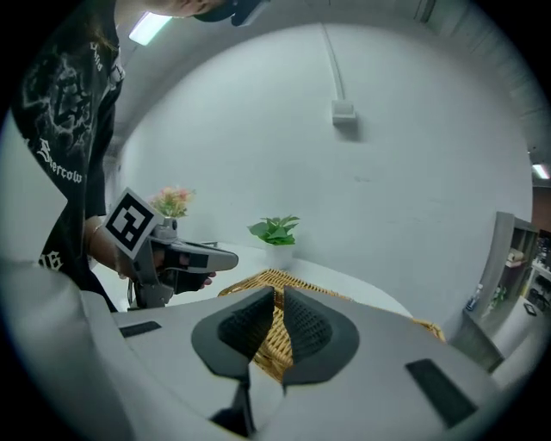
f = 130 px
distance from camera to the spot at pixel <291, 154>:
0.501 metres
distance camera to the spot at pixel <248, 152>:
0.561 metres
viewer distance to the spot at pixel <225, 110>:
0.563 metres
